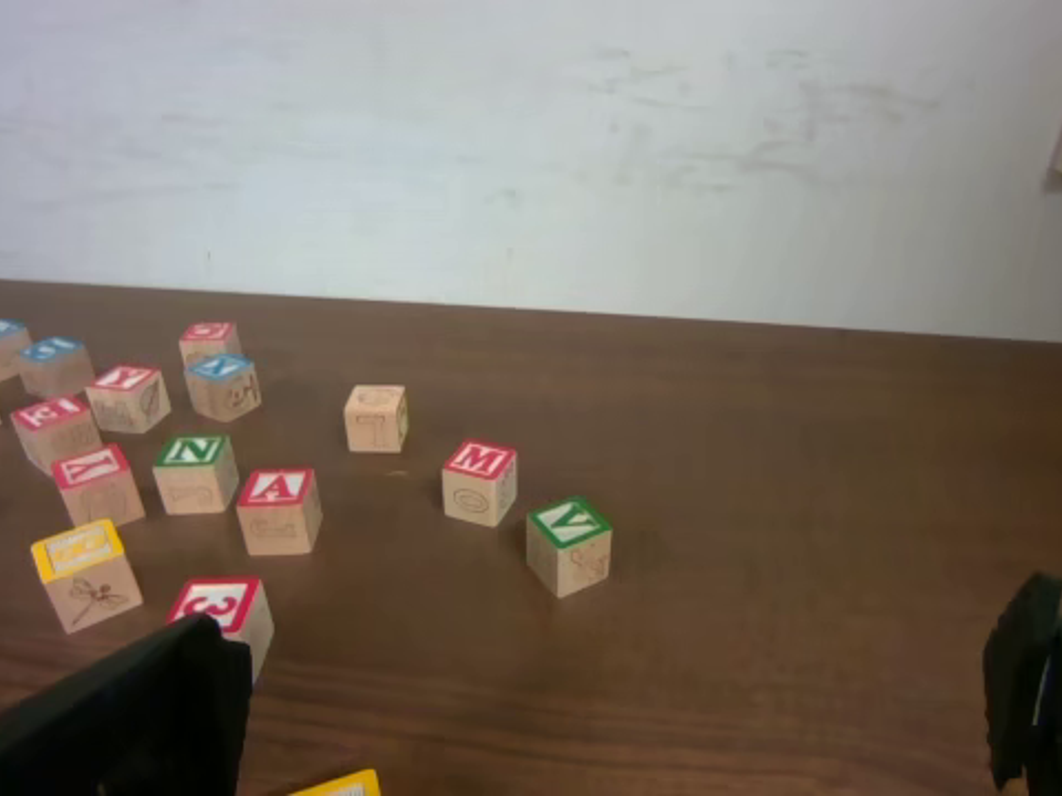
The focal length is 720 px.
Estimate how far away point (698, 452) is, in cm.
45.1
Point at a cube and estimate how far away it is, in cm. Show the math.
Position in the image: (82, 564)
Opposite edges: (70, 532), (103, 618)
Apparent size = √((103 − 70)² + (618 − 532)²) = 92 px
Actual size ≈ 4.1 cm
Distance from the camera = focal length × actual size / apparent size = 720 × 4.1 / 92 = 32.1 cm
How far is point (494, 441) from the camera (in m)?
0.450
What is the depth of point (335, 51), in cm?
54.3
